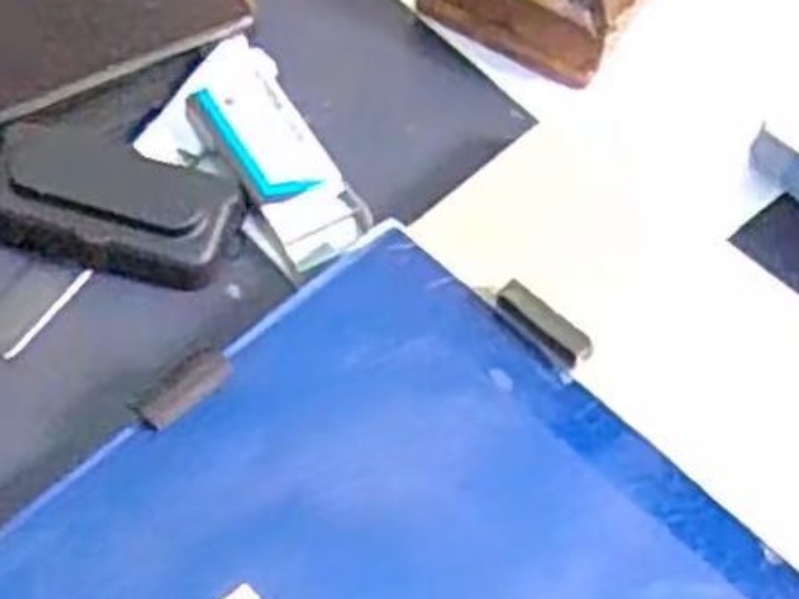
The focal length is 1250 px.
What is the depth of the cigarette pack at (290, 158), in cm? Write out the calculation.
Edge pixels: (219, 78), (339, 256)
Actual size ≈ 9.2 cm
Size in the image = √((339 − 219)² + (256 − 78)²) = 215 px
Distance = focal length × actual size ÷ size in the image = 1250 × 9.2 ÷ 215 = 53.5 cm
